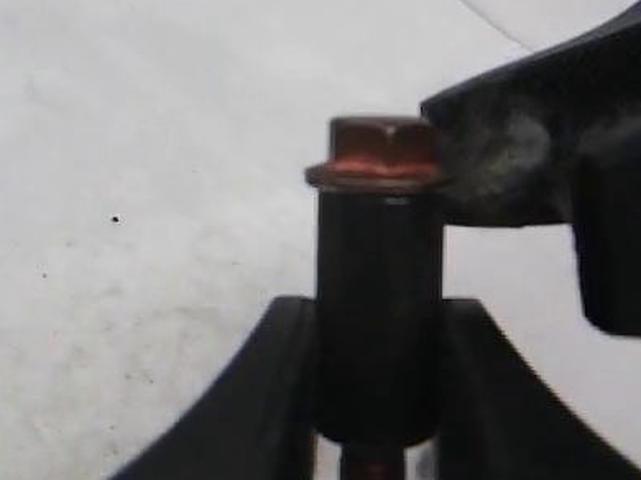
The copper-coloured hex-headed bolt is approximately 0.6 inches in width.
The camera is separated from the copper-coloured hex-headed bolt by 4.3 inches.
In this image, the depth of the black cylindrical sleeve is roughly 4.1 inches.
